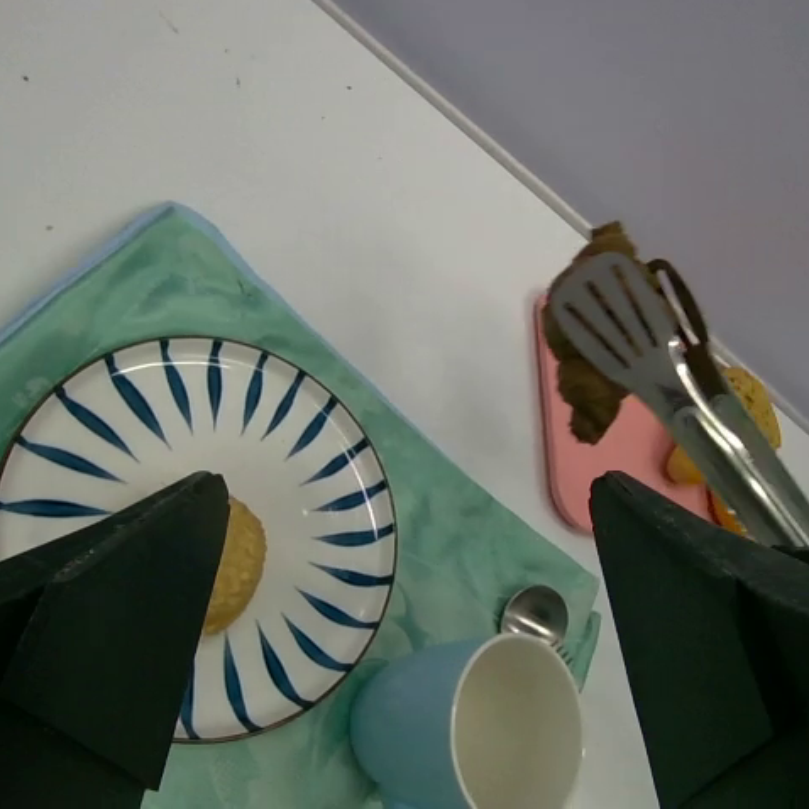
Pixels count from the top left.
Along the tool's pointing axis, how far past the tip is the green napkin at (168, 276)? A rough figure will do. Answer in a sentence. Ignoring sideways offset, the green napkin at (168, 276) is ahead of the fingertips along the gripper's pointing direction by 20 cm.
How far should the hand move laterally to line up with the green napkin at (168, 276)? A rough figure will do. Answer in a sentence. Measured sideways from the fingers, the position of the green napkin at (168, 276) is 14 cm to the left.
